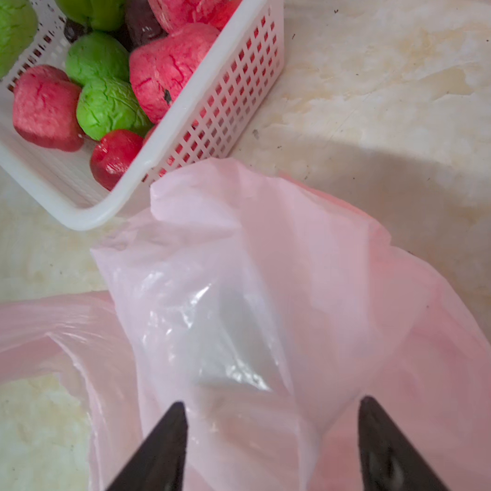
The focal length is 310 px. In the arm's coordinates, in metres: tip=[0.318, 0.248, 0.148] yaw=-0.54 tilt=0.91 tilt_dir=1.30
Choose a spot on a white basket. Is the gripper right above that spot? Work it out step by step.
White basket: at (107, 208)
Going straight down, the gripper lands at: (329, 408)
Error right in the image ≈ -0.117 m
Error up in the image ≈ 0.109 m
Image right, in the arm's axes = (cos(yaw), sin(yaw)) = (cos(-0.54), sin(-0.54)) = (0.858, -0.514)
Image up, in the arm's axes = (-sin(yaw), cos(yaw)) = (0.514, 0.858)
Move = error right × image right + error up × image up = -0.117 × (0.858, -0.514) + 0.109 × (0.514, 0.858) = (-0.044, 0.154) m
New position = tip + move = (0.318, 0.248) + (-0.044, 0.154) = (0.274, 0.402) m
Length of the move = √((-0.044)² + 0.154²) = 0.160 m
Lined up (within 0.02 m)? 0.160 ≥ 0.02, so no
